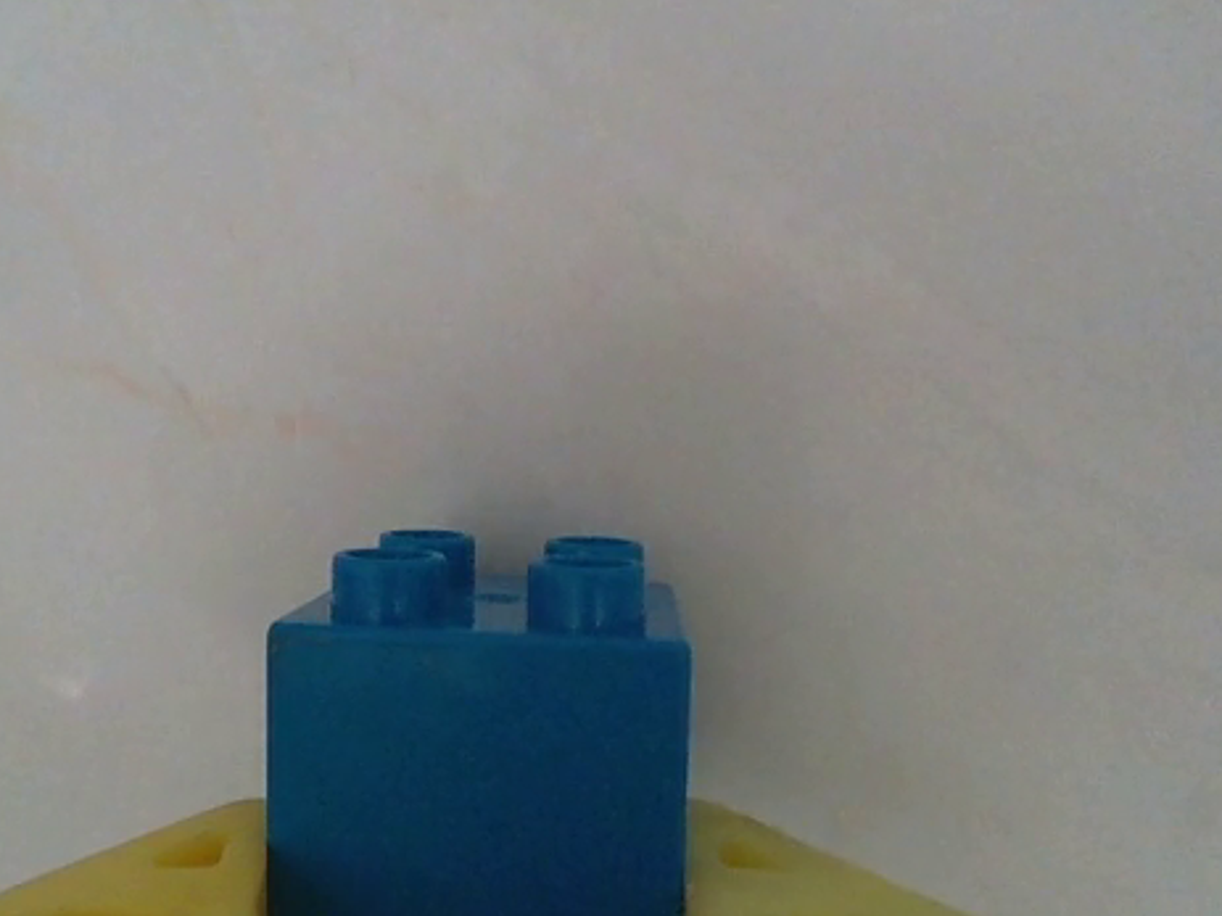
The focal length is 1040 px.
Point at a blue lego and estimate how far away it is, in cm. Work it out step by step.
Position in the image: (479, 737)
Edges: (267, 826), (684, 826)
Size in the image = 684 - 267 = 417 px
Physical size ~ 3.1 cm
Depth = focal length * physical size / size in the image = 1040 * 3.1 / 417 = 7.7 cm
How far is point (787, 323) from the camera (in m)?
0.107
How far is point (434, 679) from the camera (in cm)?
7.6
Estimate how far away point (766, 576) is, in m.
0.109
